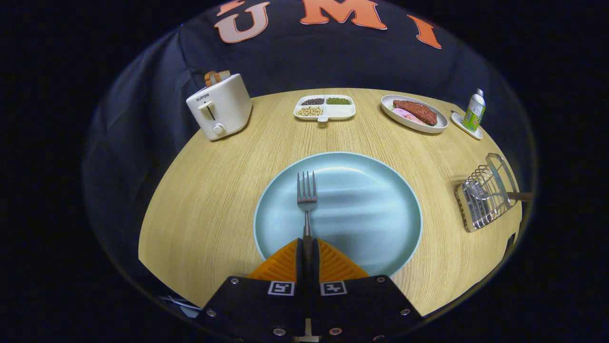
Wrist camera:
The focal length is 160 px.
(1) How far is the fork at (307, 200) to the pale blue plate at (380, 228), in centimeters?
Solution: Roughly 10.4 centimeters.
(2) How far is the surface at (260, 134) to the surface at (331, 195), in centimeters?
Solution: Roughly 25.1 centimeters.
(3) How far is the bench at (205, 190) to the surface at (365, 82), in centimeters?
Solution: Roughly 71.4 centimeters.
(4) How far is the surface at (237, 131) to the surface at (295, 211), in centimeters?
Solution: Roughly 31.2 centimeters.
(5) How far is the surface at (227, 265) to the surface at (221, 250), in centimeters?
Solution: Roughly 2.8 centimeters.
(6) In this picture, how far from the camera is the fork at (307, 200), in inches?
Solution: Roughly 7.9 inches.
